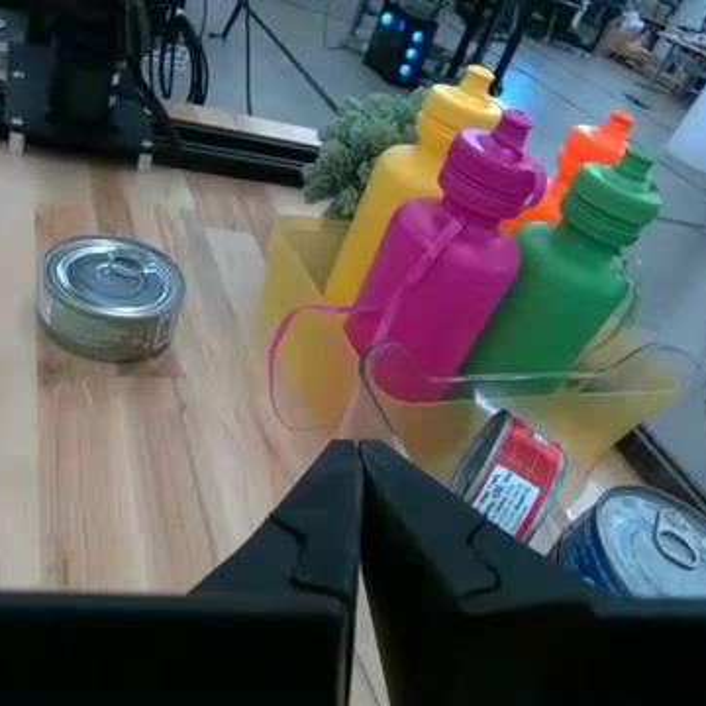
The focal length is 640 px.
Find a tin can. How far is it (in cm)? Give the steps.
Position in the image: (110, 295)
Opposite edges: (40, 281), (177, 315)
Apparent size = sqrt((177 - 40)^2 + (315 - 281)^2) = 141 px
Actual size ≈ 7.9 cm
Depth = focal length * actual size / apparent size = 640 * 7.9 / 141 = 35.9 cm
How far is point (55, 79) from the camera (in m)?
0.54
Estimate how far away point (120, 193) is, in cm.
53.2
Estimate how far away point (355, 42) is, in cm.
516.2
